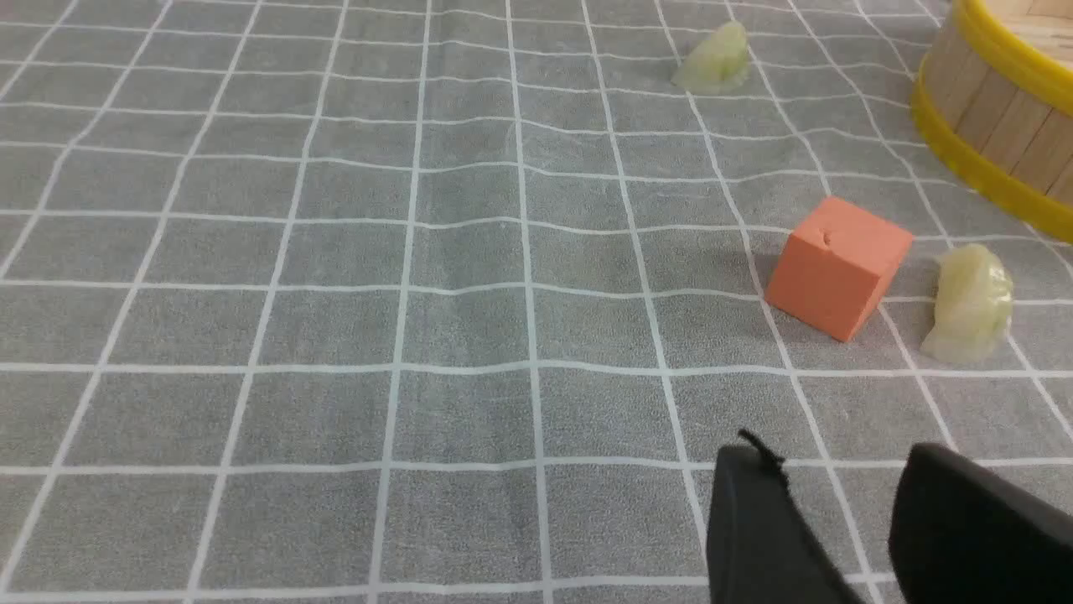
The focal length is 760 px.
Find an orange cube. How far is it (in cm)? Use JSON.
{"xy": [843, 252], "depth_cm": 27.6}
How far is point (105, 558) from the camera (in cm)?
20.6
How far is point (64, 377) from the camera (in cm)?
24.6
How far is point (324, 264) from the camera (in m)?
0.295
